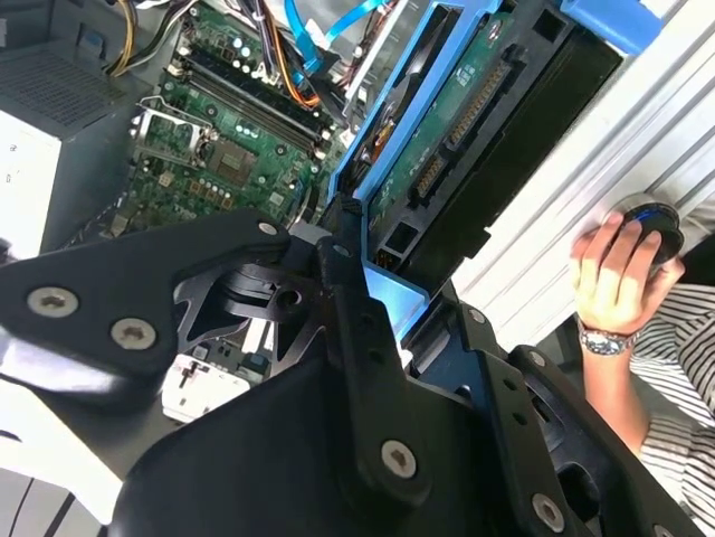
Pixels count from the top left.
I want to know how far the surface at x=642, y=229 is from the camera.
44.3 centimetres

Need depth of the surface at x=266, y=65 from the camera.
36.1 centimetres

What depth does the camera see the surface at x=237, y=269 at?
10.1 centimetres

What's the distance to the surface at x=133, y=371 from the camera position?
6.2 centimetres

Need depth of the surface at x=222, y=262 from the camera.
9.2 centimetres

Are the camera and the surface at x=619, y=355 separated by more than 22 centimetres? Yes or no?
Yes

For the log: distance between the surface at x=222, y=262 and the surface at x=266, y=65?
31.8 centimetres

